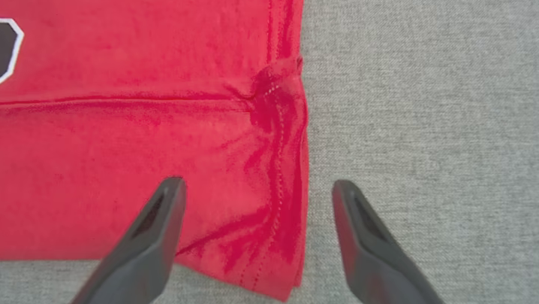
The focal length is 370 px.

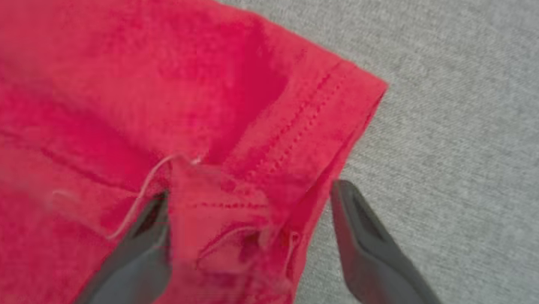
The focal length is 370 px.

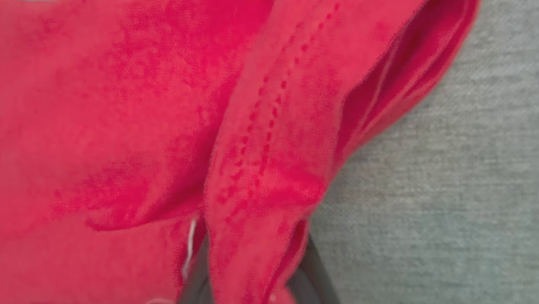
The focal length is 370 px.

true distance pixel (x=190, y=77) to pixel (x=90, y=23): 3.5cm.
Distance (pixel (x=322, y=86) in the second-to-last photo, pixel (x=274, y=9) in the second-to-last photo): 3.6cm.
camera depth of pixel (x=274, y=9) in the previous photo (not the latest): 13.4cm.
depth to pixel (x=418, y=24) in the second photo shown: 13.7cm.
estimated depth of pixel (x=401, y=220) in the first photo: 14.5cm.
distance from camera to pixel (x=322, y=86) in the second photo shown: 12.2cm.
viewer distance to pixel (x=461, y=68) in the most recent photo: 8.2cm.
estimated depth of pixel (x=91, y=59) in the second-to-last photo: 12.4cm.
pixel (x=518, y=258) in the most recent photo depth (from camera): 7.8cm.
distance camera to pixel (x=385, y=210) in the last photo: 8.6cm.
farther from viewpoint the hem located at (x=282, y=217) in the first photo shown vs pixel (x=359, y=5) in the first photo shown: Pixel (x=359, y=5) in the first photo shown.
